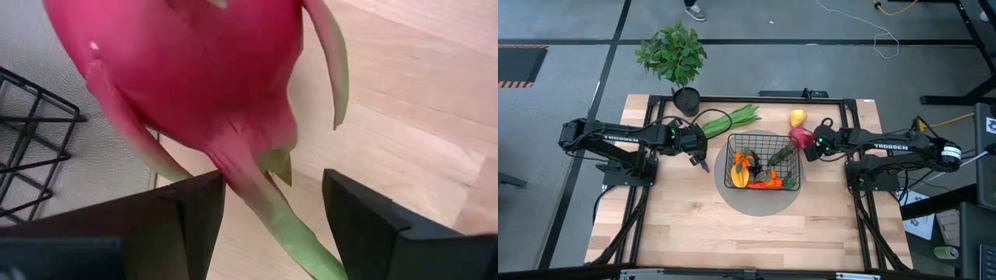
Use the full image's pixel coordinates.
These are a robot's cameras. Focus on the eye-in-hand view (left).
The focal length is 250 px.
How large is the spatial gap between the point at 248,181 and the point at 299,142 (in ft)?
0.173

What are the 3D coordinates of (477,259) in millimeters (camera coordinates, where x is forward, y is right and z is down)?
(39, 36, 19)

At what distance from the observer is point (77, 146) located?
0.506 feet

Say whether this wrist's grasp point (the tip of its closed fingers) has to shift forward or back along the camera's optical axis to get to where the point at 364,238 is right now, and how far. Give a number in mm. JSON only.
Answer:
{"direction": "back", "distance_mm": 37}

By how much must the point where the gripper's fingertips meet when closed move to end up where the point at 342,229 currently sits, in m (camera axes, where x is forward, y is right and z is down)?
(-0.024, 0.022, 0.012)

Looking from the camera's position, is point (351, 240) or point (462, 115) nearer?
point (351, 240)

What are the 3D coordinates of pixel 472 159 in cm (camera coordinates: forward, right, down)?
(12.9, 11.7, 1.0)

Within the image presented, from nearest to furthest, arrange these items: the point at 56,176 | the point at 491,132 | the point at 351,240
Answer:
1. the point at 351,240
2. the point at 491,132
3. the point at 56,176

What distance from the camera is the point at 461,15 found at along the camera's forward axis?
0.133 m

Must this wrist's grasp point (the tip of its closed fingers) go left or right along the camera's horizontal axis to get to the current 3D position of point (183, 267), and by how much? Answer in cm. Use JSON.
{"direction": "left", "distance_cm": 2.7}

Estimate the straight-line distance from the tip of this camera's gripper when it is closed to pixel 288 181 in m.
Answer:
0.031

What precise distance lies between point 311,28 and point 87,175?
0.518ft

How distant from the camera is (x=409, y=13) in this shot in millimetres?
136

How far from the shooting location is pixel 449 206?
5.08 inches

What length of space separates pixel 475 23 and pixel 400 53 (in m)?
0.040

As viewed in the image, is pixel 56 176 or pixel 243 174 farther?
pixel 56 176

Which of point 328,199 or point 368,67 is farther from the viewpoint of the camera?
point 368,67

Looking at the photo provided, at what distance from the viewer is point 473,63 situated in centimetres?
13.1

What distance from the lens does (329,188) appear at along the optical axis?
0.309 feet

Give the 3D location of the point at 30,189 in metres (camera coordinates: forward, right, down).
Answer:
(0.157, -0.136, 0.031)

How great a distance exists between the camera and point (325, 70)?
0.459ft

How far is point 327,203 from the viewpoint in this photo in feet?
0.316

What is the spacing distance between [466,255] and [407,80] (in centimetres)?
11.8

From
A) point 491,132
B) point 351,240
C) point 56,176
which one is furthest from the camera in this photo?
point 56,176

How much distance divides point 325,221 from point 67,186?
154 millimetres

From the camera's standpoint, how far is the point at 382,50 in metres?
0.137

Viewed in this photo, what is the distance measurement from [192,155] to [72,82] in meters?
0.090
